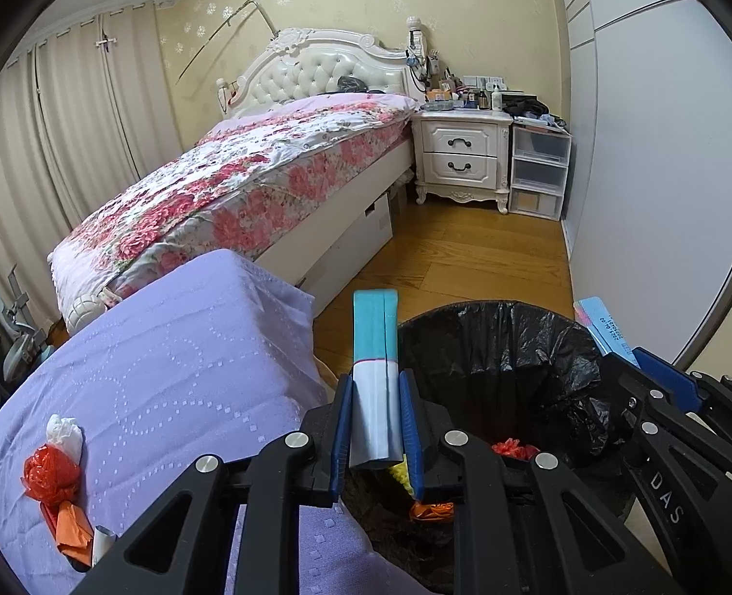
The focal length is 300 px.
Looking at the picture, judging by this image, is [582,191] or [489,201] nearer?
[582,191]

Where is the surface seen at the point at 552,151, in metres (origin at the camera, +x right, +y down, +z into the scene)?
(0.976, -0.784, 1.206)

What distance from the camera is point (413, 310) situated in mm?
1094

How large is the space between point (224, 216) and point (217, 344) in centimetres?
51.3

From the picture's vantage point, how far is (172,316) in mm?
241

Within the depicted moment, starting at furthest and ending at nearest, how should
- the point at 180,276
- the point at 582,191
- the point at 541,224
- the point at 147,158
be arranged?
1. the point at 147,158
2. the point at 541,224
3. the point at 582,191
4. the point at 180,276

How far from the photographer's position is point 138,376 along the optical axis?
0.19 m

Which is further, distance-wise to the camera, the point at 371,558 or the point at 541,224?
the point at 541,224

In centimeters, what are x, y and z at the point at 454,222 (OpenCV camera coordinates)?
(47.3, -40.5, 151.6)

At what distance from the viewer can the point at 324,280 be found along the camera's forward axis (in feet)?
3.65

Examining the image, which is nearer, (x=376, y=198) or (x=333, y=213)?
(x=333, y=213)

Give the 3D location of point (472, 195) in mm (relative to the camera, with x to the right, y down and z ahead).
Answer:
(597, -578, 1538)

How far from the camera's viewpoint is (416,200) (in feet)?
5.57

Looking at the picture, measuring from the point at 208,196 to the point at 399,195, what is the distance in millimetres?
1190

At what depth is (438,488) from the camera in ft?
0.20

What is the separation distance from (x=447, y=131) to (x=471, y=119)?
15.2 centimetres

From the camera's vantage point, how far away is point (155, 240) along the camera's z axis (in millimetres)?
479

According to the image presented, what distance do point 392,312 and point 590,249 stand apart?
1040 mm

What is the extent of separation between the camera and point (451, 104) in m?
1.39

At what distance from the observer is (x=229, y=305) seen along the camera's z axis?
23.4 centimetres

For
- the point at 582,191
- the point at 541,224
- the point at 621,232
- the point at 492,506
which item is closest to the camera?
the point at 492,506

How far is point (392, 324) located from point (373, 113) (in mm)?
1287

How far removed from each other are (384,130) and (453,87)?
731 millimetres
